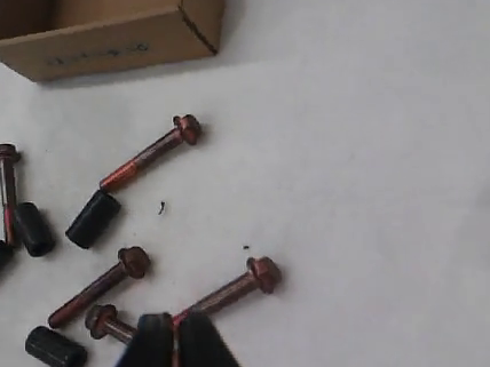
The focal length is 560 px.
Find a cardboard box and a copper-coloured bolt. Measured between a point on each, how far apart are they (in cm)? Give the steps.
Cardboard box: at (92, 1), depth ~ 40.4 cm
Copper-coloured bolt: at (6, 156), depth ~ 38.6 cm
Gap in the image plane ~ 12.5 cm
Depth gap = 40.4 - 38.6 = 1.8 cm
Straight-line distance = sqrt(gap in the image plane**2 + depth gap**2) = sqrt(12.5**2 + 1.8**2) = 12.6 cm
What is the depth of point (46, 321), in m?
0.341
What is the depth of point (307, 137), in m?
0.296
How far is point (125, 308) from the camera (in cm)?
31.7
